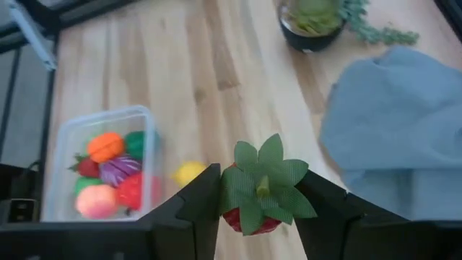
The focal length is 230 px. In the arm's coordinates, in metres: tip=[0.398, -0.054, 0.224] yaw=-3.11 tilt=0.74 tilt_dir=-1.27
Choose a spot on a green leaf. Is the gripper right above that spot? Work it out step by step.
Green leaf: pixel (276, 213)
Where the gripper would land: (254, 171)
Offset right in the image ≈ 0.010 m
Offset up in the image ≈ -0.018 m
Image right, in the arm's axes = (cos(yaw), sin(yaw)) = (cos(-3.11), sin(-3.11)) = (-1.000, -0.032)
Image up, in the arm's axes = (-sin(yaw), cos(yaw)) = (0.032, -1.000)
Move = offset right * image right + offset up * image up = 0.010 * (-1.000, -0.032) + (-0.018) * (0.032, -1.000) = (-0.011, 0.018) m
New position = tip + move = (0.398, -0.054) + (-0.011, 0.018) = (0.387, -0.036) m
Length of the move = sqrt((-0.011)^2 + 0.018^2) = 0.021 m
Lined up (within 0.02 m)? 0.021 >= 0.02, so no
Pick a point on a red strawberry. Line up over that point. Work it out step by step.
Red strawberry: pixel (232, 217)
Where the gripper would land: (254, 171)
Offset right in the image ≈ -0.007 m
Offset up in the image ≈ -0.020 m
Image right, in the arm's axes = (cos(yaw), sin(yaw)) = (cos(-3.11), sin(-3.11)) = (-1.000, -0.032)
Image up, in the arm's axes = (-sin(yaw), cos(yaw)) = (0.032, -1.000)
Move = offset right * image right + offset up * image up = -0.007 * (-1.000, -0.032) + (-0.020) * (0.032, -1.000) = (0.006, 0.020) m
New position = tip + move = (0.398, -0.054) + (0.006, 0.020) = (0.404, -0.034) m
Length of the move = sqrt(0.006^2 + 0.020^2) = 0.021 m
Lined up before the move (within 0.02 m)? 0.021 >= 0.02, so no
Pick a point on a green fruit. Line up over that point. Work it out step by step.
Green fruit: pixel (135, 137)
Where the gripper would land: (254, 171)
Offset right in the image ≈ -0.212 m
Offset up in the image ≈ 0.096 m
Image right, in the arm's axes = (cos(yaw), sin(yaw)) = (cos(-3.11), sin(-3.11)) = (-1.000, -0.032)
Image up, in the arm's axes = (-sin(yaw), cos(yaw)) = (0.032, -1.000)
Move = offset right * image right + offset up * image up = -0.212 * (-1.000, -0.032) + 0.096 * (0.032, -1.000) = (0.215, -0.089) m
New position = tip + move = (0.398, -0.054) + (0.215, -0.089) = (0.613, -0.143) m
Length of the move = sqrt(0.215^2 + (-0.089)^2) = 0.233 m
Lined up before the move (within 0.02 m)? 0.233 >= 0.02, so no
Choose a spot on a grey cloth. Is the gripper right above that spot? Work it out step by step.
Grey cloth: pixel (392, 129)
Where the gripper would land: (254, 171)
Offset right in the image ≈ 0.134 m
Offset up in the image ≈ 0.074 m
Image right, in the arm's axes = (cos(yaw), sin(yaw)) = (cos(-3.11), sin(-3.11)) = (-1.000, -0.032)
Image up, in the arm's axes = (-sin(yaw), cos(yaw)) = (0.032, -1.000)
Move = offset right * image right + offset up * image up = 0.134 * (-1.000, -0.032) + 0.074 * (0.032, -1.000) = (-0.132, -0.078) m
New position = tip + move = (0.398, -0.054) + (-0.132, -0.078) = (0.266, -0.132) m
Length of the move = sqrt((-0.132)^2 + (-0.078)^2) = 0.153 m
Lined up (within 0.02 m)? 0.153 >= 0.02, so no
